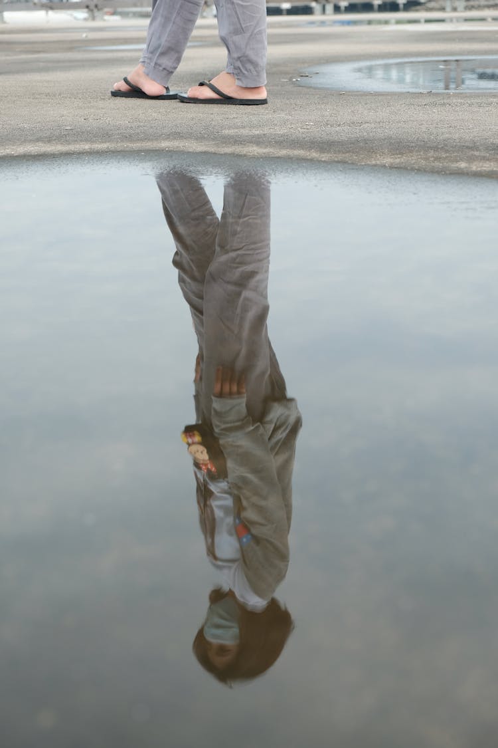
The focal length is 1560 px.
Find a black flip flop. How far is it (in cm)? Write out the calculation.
Location: (221, 100)
Edges: (178, 94), (267, 102)
Size in the image = sqrt((267 - 178)^2 + (102 - 94)^2) = 89 px
Physical size: about 26.0 cm
Distance from the camera = focal length * physical size / size in the image = 1560 * 26.0 / 89 = 455.7 cm
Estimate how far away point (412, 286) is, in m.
2.329
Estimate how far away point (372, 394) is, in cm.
194.7
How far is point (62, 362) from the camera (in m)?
2.070
